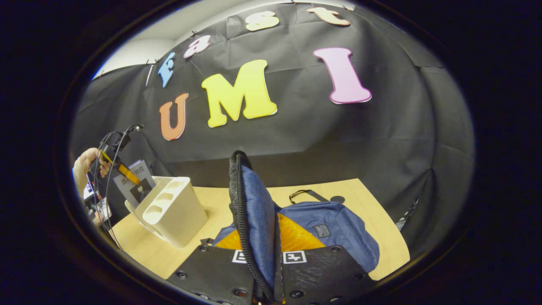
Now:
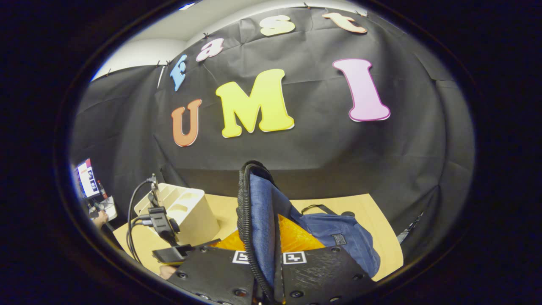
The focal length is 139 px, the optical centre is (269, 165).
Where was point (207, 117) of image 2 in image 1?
[193, 110]
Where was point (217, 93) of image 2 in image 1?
[202, 85]
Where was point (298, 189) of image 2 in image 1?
[284, 174]
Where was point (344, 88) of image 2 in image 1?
[324, 74]
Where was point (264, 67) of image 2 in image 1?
[248, 59]
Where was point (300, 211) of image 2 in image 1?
[288, 197]
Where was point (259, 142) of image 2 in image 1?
[244, 129]
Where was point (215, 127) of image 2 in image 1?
[201, 118]
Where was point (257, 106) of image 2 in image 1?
[241, 94]
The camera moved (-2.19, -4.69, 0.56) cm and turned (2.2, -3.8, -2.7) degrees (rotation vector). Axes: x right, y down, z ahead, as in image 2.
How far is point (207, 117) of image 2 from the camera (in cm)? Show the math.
In image 1: (193, 110)
Lens distortion: too large to triangulate
Depth by eye ≈ 66.0 cm
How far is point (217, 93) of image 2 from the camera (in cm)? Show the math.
In image 1: (202, 85)
Lens distortion: too large to triangulate
Depth by eye ≈ 60.7 cm
